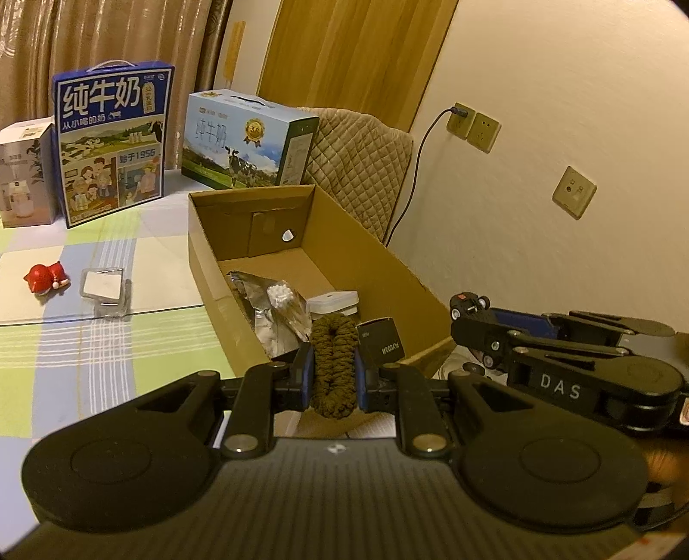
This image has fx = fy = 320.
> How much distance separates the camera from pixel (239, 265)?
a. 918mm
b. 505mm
b.
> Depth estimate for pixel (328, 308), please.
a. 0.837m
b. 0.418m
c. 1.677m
b.
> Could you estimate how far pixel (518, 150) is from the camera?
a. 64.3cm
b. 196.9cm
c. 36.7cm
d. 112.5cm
a.
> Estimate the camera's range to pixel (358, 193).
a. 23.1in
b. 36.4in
b.
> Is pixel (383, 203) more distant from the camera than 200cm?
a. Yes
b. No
b.
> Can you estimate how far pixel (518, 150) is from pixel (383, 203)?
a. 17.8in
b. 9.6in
a.
